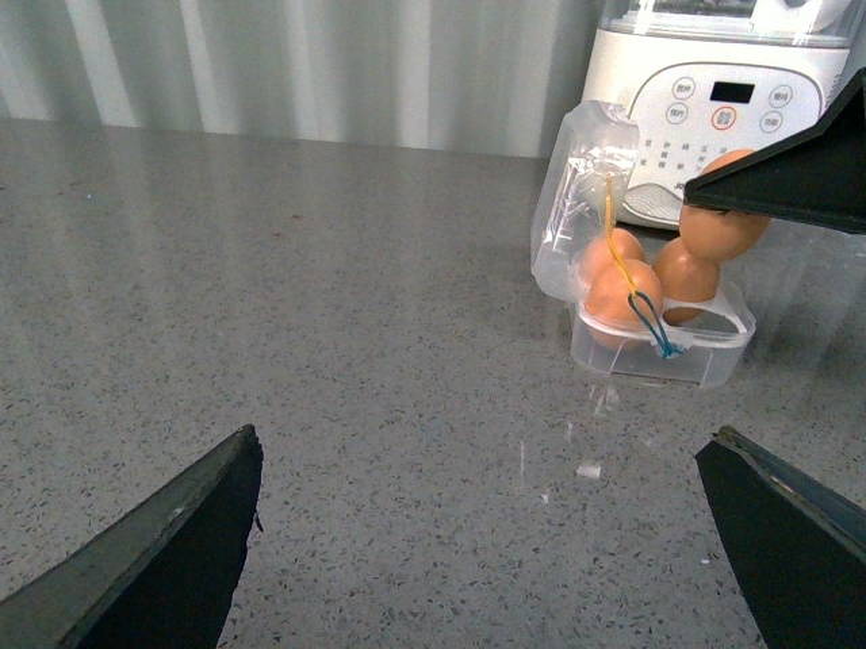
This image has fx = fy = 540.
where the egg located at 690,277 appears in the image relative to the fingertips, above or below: Above.
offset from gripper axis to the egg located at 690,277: Right by 15 centimeters and down by 7 centimeters.
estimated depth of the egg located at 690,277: 33 centimeters.
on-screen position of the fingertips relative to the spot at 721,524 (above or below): Above.
